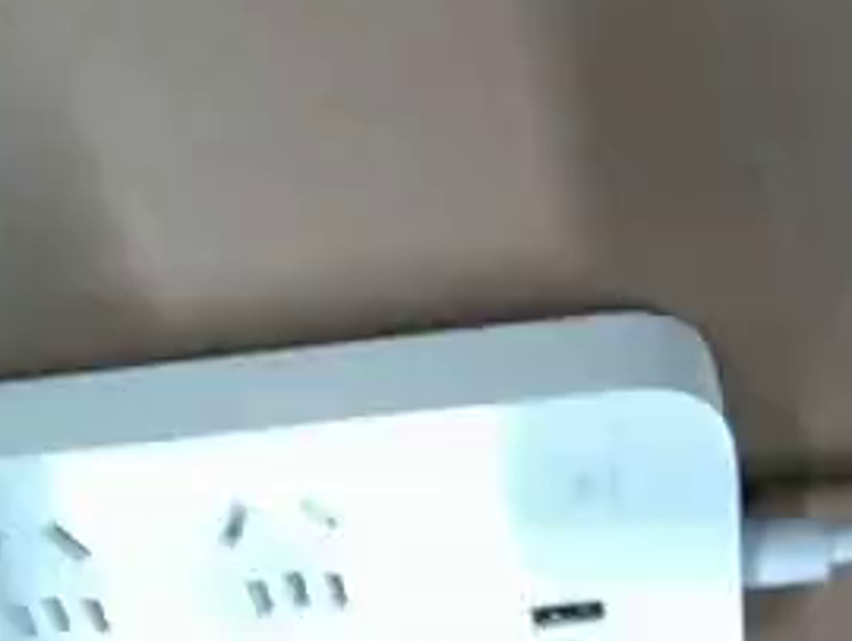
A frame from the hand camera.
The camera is 186 millimetres above the table.
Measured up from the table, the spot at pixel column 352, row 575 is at 28 millimetres.
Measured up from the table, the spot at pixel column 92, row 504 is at 27 millimetres.
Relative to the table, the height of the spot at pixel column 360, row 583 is 28 millimetres.
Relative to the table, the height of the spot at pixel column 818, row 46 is 0 millimetres.
